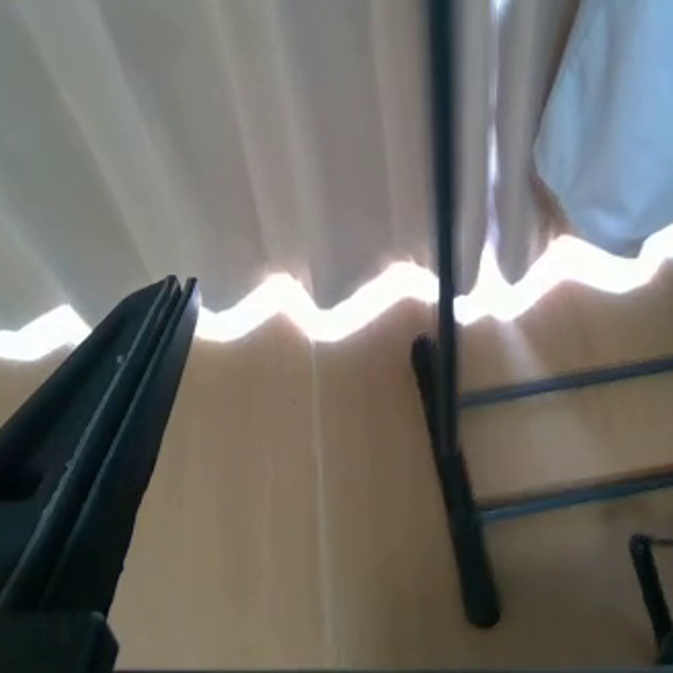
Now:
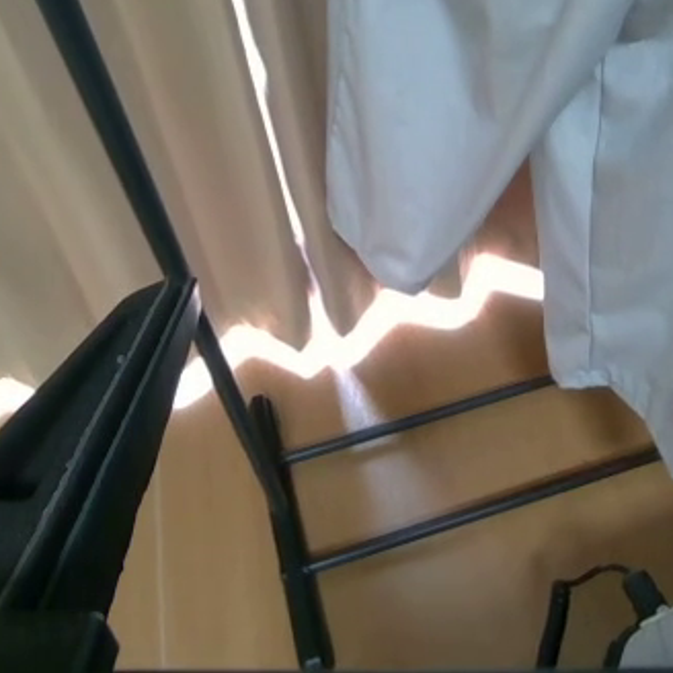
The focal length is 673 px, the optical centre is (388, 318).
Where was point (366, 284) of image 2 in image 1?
[543, 233]
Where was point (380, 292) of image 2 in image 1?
[553, 244]
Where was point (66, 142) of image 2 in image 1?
[291, 54]
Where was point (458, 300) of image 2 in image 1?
[633, 262]
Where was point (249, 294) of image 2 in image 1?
[421, 231]
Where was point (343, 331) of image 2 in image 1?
[513, 279]
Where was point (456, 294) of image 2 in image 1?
[634, 255]
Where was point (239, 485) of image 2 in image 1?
[400, 424]
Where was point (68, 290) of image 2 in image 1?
[248, 209]
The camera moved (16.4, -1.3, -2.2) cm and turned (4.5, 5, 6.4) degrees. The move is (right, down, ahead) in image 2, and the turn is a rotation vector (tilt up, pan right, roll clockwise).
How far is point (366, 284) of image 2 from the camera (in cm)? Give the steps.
Match in image 1: (543, 233)
Lens distortion: small
Without the rotation = (543, 233) rotated by (-4.5, -5, -6.4) degrees = (474, 274)
Disparity in x = 474 - 366 = 108 px
Pixels from centre = 474 - 388 = 86 px
Depth = (focal length × move right - pixels from centre × move ahead) / disparity = (673 × 16.4 - 86 × (-2.2)) / 108 = (11037.2 - (-189.2)) / 108 = 11226.4 / 108 = 103.9 cm
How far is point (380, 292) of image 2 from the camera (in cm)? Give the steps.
Match in image 1: (553, 244)
Lens distortion: small
Without the rotation = (553, 244) rotated by (-4.5, -5, -6.4) degrees = (485, 284)
Disparity in x = 485 - 380 = 105 px
Pixels from centre = 485 - 388 = 97 px
Depth = (focal length × move right - pixels from centre × move ahead) / disparity = (673 × 16.4 - 97 × (-2.2)) / 105 = (11037.2 - (-213.4)) / 105 = 11250.6 / 105 = 107.1 cm
